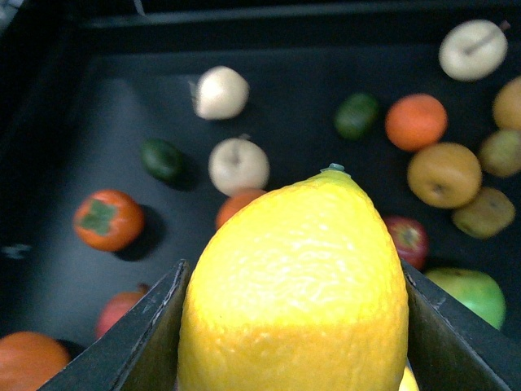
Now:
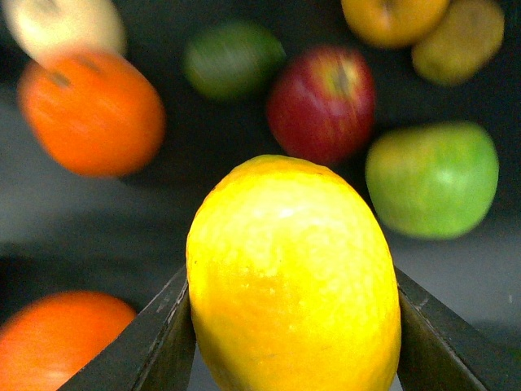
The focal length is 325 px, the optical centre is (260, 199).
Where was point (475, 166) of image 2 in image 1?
[487, 303]
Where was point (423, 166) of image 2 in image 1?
[455, 297]
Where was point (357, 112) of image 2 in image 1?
[416, 256]
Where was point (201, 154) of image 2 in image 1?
hidden
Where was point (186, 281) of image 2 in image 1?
on the gripper
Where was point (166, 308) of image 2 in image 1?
on the gripper
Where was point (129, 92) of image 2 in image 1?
hidden
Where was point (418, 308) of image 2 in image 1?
on the gripper
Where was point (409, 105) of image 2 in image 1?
[449, 248]
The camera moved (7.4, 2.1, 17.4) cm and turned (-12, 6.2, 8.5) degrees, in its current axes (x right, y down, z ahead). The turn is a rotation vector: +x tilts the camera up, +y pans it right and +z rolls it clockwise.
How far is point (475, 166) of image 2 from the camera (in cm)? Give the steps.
Match in image 1: (487, 303)
Lens distortion: small
Without the rotation = (487, 303) rotated by (12, -6.2, -8.5) degrees = (439, 199)
Parallax in x = 439 - 475 = -36 px
Pixels from centre = 439 - 260 = 179 px
Depth = (focal length * move right - pixels from centre * move ahead) / parallax = (325 * 7.4 - 179 * 17.4) / (-36) = (2405 - 3114.6) / (-36) = -709.6 / (-36) = 19.7 cm
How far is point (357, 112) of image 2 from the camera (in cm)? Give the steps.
Match in image 1: (416, 256)
Lens distortion: small
Without the rotation = (416, 256) rotated by (12, -6.2, -8.5) degrees = (375, 167)
Parallax in y = 167 - 112 = 55 px
Pixels from centre = 167 - 199 = -32 px
Depth = (focal length * move down - pixels from centre * move ahead) / parallax = (325 * 2.1 - (-32) * 17.4) / 55 = (682.5 - (-556.8)) / 55 = 1239.3 / 55 = 22.5 cm
